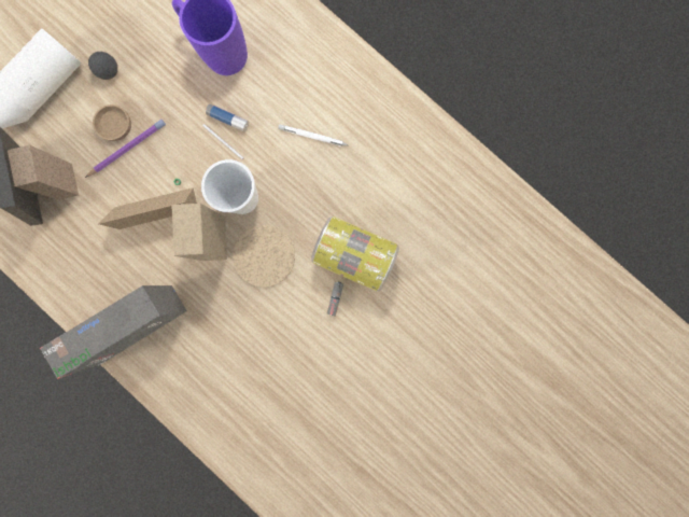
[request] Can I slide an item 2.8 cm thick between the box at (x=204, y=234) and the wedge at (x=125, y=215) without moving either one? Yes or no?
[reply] no
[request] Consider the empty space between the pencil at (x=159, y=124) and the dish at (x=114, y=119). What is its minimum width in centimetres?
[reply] approximately 1.1 cm
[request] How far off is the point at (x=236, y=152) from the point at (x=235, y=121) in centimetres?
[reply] approximately 4.6 cm
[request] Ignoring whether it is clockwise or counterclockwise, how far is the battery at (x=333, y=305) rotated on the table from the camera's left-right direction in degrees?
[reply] approximately 76 degrees
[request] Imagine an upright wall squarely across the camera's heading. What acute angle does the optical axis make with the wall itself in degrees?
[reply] approximately 4 degrees
